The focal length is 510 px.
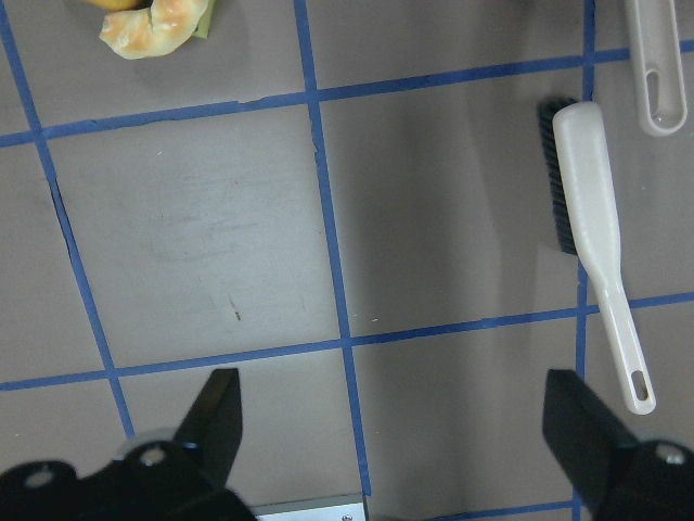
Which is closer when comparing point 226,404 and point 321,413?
point 226,404

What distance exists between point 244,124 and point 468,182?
0.681ft

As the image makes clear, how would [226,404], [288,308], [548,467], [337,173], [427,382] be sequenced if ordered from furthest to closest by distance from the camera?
[548,467] > [427,382] > [288,308] > [337,173] > [226,404]

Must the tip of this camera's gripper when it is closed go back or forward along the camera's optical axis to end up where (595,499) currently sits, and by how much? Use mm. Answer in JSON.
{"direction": "back", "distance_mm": 82}

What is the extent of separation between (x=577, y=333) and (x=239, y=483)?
0.40 meters

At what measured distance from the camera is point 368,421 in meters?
0.54

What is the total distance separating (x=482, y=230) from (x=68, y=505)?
0.43 m

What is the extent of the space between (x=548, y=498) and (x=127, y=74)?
2.028 feet

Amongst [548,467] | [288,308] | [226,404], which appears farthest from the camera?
[548,467]

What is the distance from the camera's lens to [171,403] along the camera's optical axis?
0.53 metres

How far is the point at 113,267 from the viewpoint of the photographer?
0.48 m

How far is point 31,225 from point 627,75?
549 mm

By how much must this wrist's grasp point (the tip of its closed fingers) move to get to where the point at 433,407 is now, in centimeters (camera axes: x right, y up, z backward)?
(7.0, -11.9, -37.9)

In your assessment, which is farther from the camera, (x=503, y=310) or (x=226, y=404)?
(x=503, y=310)

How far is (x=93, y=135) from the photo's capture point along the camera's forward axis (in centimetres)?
43.9

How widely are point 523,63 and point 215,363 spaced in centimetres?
40.3

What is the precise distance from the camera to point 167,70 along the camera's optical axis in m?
0.43

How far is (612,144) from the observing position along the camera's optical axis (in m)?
0.46

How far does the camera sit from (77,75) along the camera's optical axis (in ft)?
1.39

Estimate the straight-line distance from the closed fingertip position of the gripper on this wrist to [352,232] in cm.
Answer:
32.3

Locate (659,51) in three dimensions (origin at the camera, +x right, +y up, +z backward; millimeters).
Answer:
(218, 149, -363)

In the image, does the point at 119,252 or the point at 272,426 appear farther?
the point at 272,426

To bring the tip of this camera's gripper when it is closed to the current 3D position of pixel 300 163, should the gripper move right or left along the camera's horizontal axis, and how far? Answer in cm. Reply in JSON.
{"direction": "left", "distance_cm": 6.1}

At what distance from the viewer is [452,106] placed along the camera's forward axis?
444 millimetres

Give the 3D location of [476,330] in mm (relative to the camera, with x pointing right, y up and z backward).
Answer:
(121, -72, -513)

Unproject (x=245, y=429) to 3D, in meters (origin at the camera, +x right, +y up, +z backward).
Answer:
(-0.118, -0.181, -0.538)

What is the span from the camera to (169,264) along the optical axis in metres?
0.48
